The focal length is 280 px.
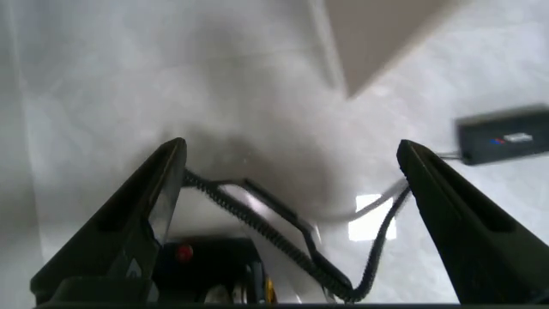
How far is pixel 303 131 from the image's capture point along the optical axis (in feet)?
2.330

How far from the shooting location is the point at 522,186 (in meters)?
0.640

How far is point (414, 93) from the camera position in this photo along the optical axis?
67.1 cm

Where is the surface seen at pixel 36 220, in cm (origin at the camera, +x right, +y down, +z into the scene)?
(-70.6, 19.8, 83.5)

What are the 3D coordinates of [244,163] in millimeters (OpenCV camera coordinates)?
(-74, 25, 736)

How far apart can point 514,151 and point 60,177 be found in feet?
3.858

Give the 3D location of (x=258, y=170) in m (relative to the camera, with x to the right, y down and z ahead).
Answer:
(-0.036, 0.042, 0.733)

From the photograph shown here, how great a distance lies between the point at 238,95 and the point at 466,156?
0.562m

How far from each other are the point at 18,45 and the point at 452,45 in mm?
1155

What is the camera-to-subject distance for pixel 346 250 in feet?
2.357

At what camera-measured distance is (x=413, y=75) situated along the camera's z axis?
26.38 inches

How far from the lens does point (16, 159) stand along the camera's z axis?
30.98 inches

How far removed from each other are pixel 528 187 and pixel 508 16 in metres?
0.398

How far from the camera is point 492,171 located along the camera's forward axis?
25.30 inches

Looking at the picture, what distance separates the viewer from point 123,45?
77.0 cm

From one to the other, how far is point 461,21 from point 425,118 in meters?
0.242

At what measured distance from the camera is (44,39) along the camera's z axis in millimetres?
798

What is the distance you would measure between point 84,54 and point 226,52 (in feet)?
1.362
